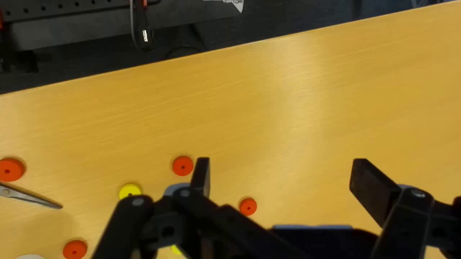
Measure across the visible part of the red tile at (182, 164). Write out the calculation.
Real size: about 3.9 cm
Edges: (182, 155), (182, 176)
Apparent size = 176 - 155 = 21 px
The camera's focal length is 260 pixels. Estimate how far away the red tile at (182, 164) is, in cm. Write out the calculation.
Distance from the camera = focal length * real size / apparent size = 260 * 3.9 / 21 = 48.3 cm
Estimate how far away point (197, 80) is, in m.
0.448
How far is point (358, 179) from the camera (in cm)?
15.1
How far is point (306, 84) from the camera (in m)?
0.504
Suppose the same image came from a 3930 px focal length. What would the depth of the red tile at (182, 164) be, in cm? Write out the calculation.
Distance from the camera = focal length * real size / apparent size = 3930 * 3.9 / 21 = 729.9 cm
